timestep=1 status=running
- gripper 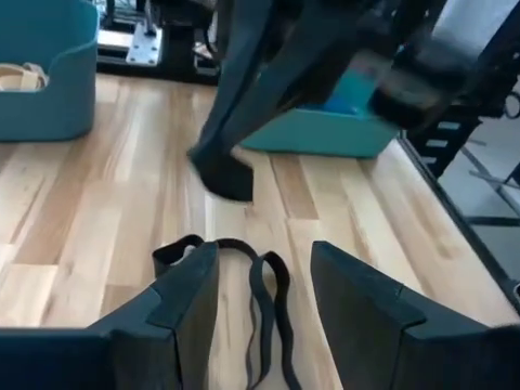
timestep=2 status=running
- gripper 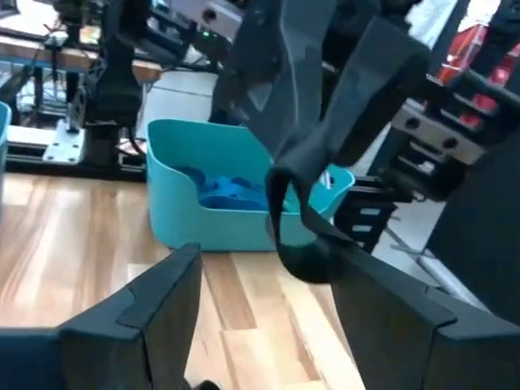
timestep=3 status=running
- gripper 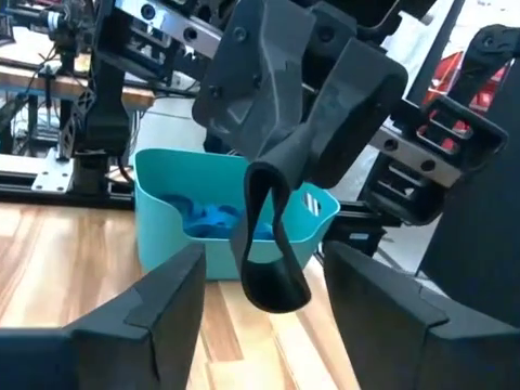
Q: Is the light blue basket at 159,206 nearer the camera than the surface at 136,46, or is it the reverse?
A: The surface at 136,46
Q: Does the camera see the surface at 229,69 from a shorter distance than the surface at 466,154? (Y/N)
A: Y
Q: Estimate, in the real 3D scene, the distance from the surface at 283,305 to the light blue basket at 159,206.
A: 0.311 m
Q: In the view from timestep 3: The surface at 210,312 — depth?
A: 0.412 m
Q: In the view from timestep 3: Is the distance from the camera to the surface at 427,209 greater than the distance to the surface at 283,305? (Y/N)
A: Y
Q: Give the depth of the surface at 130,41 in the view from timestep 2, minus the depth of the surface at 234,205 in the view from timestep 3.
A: -0.433 m
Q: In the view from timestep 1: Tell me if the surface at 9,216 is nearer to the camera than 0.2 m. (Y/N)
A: N
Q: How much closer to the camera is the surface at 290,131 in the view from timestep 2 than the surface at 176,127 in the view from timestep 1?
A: 0.401 m
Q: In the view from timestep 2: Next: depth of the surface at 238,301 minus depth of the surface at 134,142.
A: -0.175 m
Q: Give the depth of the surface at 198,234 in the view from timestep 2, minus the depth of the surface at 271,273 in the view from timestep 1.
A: 0.085 m
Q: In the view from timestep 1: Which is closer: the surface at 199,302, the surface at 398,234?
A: The surface at 199,302
